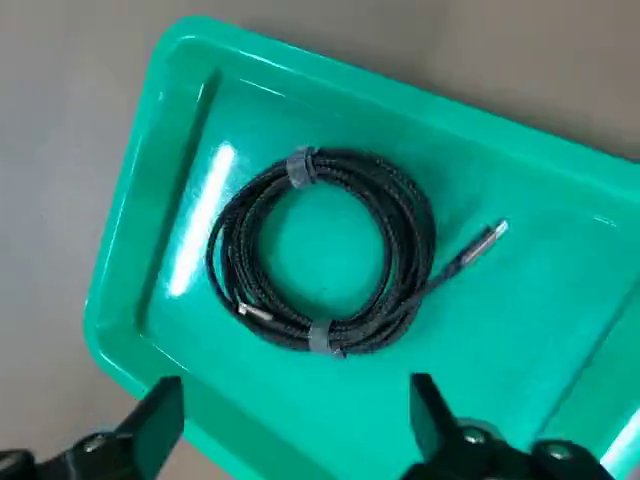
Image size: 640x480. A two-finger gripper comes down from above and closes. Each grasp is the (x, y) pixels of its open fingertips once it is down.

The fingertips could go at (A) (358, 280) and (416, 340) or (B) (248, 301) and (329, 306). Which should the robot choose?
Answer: A

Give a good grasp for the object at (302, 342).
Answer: [[296, 136], [316, 205]]

